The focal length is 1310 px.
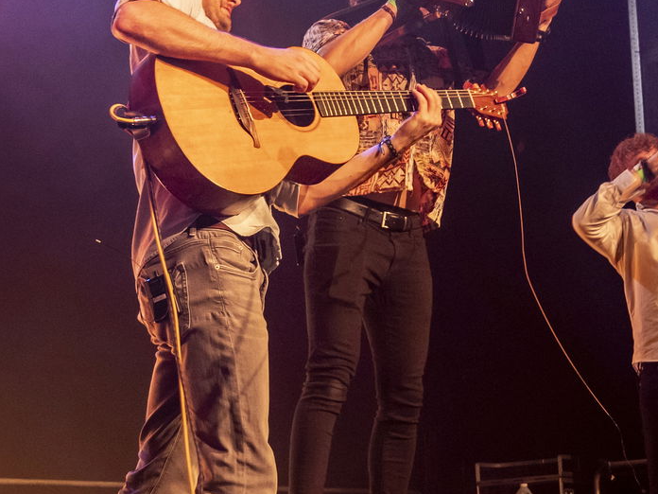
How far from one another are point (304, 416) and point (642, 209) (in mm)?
1770

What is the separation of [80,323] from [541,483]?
10.6 feet

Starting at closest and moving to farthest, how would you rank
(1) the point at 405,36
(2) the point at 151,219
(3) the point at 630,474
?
1. (2) the point at 151,219
2. (1) the point at 405,36
3. (3) the point at 630,474

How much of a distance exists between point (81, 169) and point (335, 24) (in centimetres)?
351

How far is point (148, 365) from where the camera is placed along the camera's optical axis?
8.27 metres

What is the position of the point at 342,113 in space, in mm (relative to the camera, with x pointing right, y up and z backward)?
(40, 374, -3700)

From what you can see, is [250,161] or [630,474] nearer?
[250,161]

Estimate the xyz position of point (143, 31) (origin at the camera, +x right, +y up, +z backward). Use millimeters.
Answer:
(-414, 480, -2976)

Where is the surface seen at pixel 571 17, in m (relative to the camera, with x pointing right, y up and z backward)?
(1.67, 1.57, -9.02)

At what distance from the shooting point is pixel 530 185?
8.92 metres

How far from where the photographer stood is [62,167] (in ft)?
25.8

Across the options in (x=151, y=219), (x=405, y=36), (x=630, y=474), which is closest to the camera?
(x=151, y=219)

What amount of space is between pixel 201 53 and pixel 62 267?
201 inches

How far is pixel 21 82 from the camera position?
764 centimetres

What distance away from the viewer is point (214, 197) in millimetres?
2827

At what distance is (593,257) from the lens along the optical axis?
8820 mm

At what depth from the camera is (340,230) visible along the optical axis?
4450 millimetres

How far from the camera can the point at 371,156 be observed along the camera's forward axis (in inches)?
163

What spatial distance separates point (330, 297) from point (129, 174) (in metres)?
3.80

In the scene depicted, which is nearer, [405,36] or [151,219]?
[151,219]

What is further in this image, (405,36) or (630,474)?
(630,474)

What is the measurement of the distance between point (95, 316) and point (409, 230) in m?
3.88

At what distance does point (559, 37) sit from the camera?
29.4 feet
